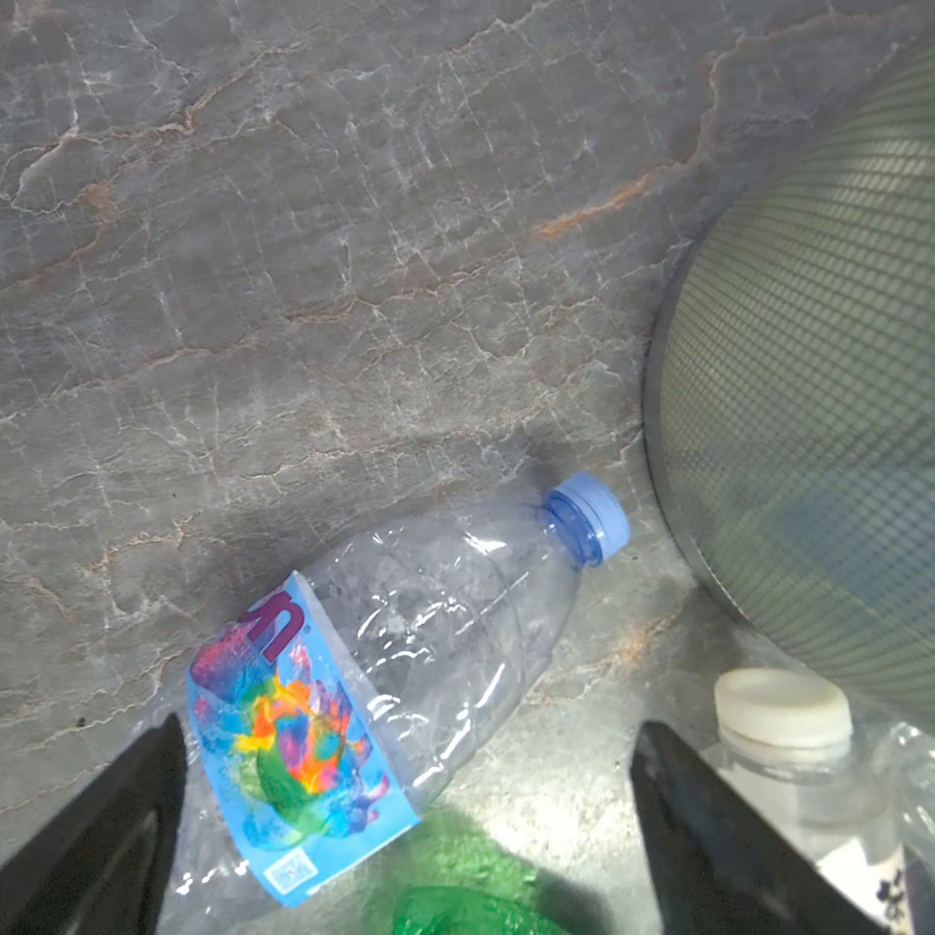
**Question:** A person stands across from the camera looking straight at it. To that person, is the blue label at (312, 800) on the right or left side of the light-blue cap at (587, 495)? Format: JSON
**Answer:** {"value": "right"}

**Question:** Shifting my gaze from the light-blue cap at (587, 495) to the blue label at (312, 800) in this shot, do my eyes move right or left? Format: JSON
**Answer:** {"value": "left"}

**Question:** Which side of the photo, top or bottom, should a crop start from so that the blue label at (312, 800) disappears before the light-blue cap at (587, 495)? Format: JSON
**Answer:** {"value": "bottom"}

